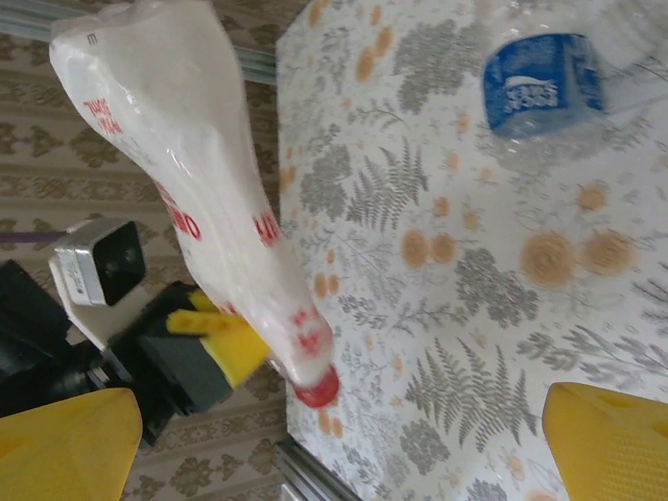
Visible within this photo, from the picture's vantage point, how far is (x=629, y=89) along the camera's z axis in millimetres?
248

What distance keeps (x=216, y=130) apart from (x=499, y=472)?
35.1cm

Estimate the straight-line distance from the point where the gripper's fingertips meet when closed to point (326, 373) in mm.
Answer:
146

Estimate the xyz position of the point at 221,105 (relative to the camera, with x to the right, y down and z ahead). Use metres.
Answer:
(-0.038, -0.047, 0.133)

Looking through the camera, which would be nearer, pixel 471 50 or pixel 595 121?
pixel 595 121

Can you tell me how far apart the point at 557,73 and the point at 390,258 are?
0.261 meters

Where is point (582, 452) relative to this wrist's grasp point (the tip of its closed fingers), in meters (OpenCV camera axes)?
(0.048, 0.005, -0.013)

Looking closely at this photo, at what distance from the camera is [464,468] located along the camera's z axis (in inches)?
14.54

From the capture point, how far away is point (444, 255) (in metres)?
0.388

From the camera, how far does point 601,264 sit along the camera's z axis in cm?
26.5

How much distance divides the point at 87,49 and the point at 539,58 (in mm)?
232

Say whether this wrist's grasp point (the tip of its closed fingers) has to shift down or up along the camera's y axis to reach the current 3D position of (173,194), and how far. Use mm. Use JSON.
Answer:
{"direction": "up", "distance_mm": 57}

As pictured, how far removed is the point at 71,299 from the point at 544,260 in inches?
12.28

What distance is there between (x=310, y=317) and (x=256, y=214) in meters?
0.058

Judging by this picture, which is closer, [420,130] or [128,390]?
[128,390]

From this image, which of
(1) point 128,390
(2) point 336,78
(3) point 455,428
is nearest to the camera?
(1) point 128,390

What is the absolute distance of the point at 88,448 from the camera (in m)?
0.076

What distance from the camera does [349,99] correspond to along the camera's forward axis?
1.729ft

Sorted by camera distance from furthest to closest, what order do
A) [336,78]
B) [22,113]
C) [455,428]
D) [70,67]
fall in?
[22,113] > [336,78] > [455,428] > [70,67]

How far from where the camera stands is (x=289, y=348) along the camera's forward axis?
18.7cm

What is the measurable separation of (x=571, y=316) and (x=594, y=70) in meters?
0.159

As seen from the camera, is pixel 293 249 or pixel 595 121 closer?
pixel 595 121

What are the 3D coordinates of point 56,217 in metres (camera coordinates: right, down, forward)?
(-0.432, -0.050, 0.621)

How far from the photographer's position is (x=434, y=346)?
40.1 cm

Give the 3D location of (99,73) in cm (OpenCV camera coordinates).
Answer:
(-7.0, -5.2, 11.9)

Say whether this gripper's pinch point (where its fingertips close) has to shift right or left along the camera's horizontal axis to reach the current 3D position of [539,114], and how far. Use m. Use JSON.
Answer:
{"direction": "right", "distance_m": 0.119}

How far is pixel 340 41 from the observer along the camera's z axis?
539 mm
